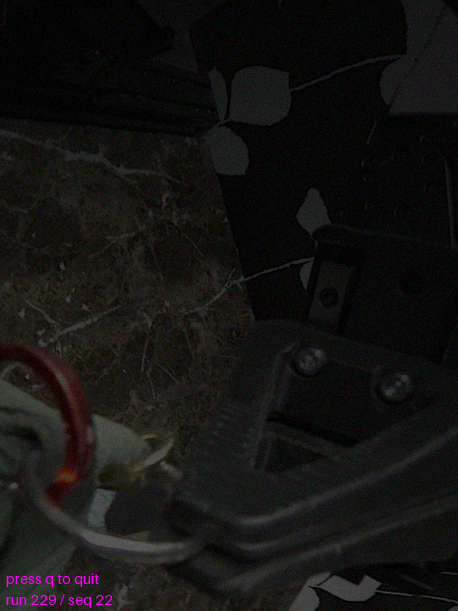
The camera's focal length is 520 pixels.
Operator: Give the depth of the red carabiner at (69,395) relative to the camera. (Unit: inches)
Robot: Approximately 3.8 inches.
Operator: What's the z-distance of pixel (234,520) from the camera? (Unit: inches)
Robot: Approximately 2.7 inches.
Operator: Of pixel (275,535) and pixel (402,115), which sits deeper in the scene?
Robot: Pixel (402,115).
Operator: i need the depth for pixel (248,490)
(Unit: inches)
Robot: Approximately 3.0 inches.
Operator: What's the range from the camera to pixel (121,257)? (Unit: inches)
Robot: Approximately 23.5 inches.
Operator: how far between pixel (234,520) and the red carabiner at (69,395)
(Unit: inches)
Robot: Approximately 1.7 inches.
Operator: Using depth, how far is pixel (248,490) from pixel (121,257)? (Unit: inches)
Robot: Approximately 21.1 inches.
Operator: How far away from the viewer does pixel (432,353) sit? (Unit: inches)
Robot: Approximately 5.1 inches.
